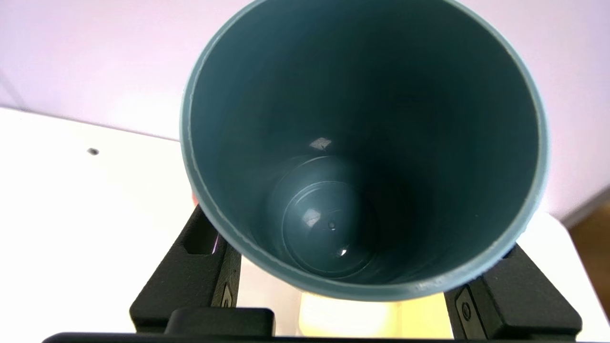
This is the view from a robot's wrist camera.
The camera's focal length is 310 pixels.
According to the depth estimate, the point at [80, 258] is 34.2 centimetres from the camera.
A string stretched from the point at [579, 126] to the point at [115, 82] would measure 57.2 centimetres.
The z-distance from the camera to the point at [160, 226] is 37.8 centimetres.
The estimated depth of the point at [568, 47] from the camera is 28.8 centimetres.
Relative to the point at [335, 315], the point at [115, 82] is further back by 9.2 centimetres.
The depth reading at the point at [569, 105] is 33.2 centimetres.
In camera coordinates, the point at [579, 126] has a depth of 35.0 centimetres.
